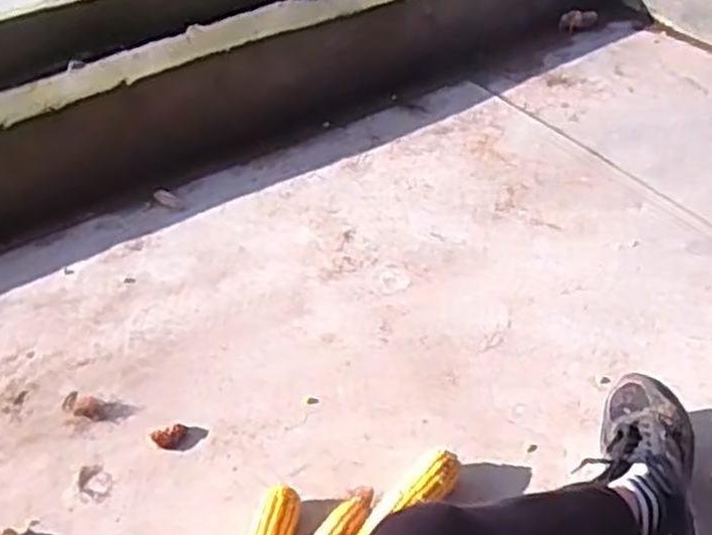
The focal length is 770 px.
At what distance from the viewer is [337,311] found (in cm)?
116.4

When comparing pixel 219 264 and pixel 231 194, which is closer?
pixel 219 264

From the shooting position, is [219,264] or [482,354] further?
[219,264]

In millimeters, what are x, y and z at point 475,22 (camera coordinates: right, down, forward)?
(270, -552, 1704)

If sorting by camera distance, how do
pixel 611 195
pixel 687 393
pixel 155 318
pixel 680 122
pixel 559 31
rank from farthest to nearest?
1. pixel 559 31
2. pixel 680 122
3. pixel 611 195
4. pixel 155 318
5. pixel 687 393

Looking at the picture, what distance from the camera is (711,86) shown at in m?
1.54

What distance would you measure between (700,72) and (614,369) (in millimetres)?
889

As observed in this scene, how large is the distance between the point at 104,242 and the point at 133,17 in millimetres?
810

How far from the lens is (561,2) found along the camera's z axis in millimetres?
1796

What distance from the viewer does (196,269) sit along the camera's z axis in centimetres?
126.5

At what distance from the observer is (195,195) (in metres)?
1.43

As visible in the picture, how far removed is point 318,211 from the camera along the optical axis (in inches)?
53.08

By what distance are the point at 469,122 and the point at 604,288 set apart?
1.747 feet

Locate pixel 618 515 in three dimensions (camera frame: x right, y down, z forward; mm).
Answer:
(236, 223, 676)

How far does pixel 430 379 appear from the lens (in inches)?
41.12

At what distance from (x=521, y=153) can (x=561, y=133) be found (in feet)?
0.34

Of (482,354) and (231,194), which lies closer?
(482,354)

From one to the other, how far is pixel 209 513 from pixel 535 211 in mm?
725

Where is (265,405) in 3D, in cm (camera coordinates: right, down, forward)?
(-11.9, 18.4, 104.2)

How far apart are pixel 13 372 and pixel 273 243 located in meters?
0.43

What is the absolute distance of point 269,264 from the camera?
4.144ft

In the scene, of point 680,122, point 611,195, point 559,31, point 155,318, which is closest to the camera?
point 155,318

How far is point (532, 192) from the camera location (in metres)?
1.34
